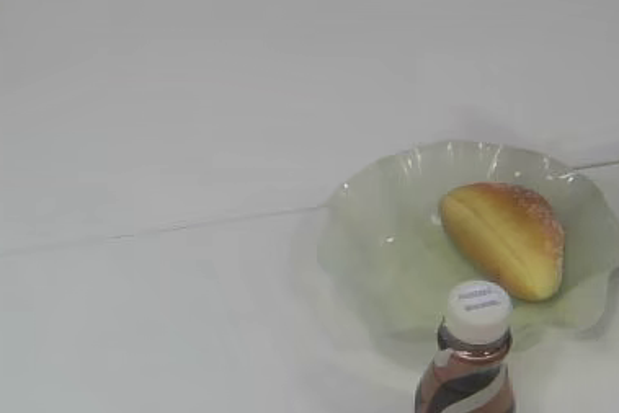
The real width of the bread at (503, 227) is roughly 6.6 centimeters.
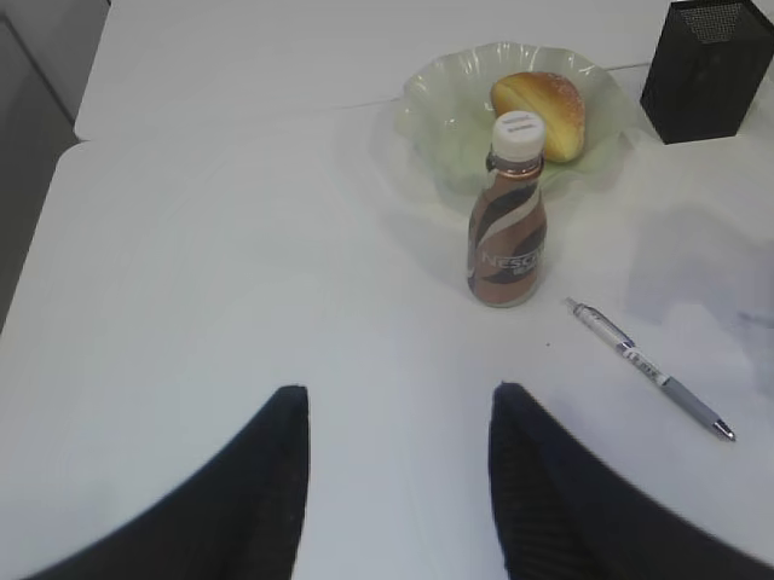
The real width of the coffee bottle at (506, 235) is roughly 4.7 centimeters.
